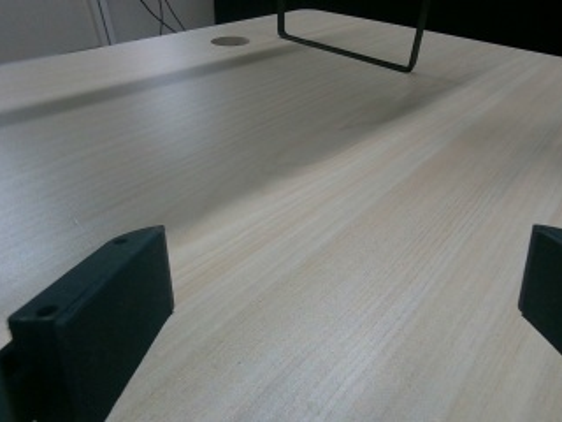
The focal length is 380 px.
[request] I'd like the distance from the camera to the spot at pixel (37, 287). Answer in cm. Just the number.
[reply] 19.1
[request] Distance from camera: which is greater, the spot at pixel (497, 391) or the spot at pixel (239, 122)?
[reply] spot at pixel (239, 122)
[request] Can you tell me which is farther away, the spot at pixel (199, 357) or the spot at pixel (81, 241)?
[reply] spot at pixel (81, 241)
